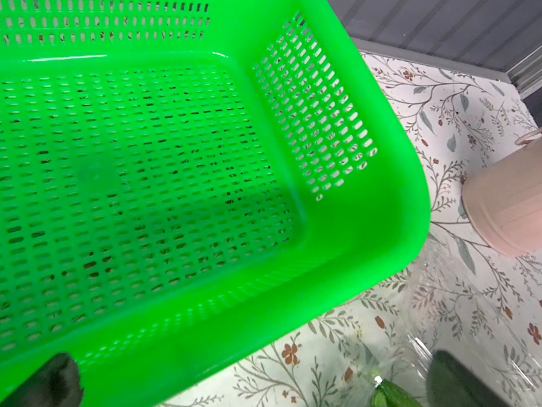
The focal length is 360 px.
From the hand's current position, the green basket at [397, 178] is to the right.
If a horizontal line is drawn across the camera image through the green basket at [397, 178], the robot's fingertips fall below it.
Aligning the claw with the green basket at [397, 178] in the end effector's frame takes 10 cm to the right and 3 cm down.
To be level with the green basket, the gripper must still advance 15 cm.
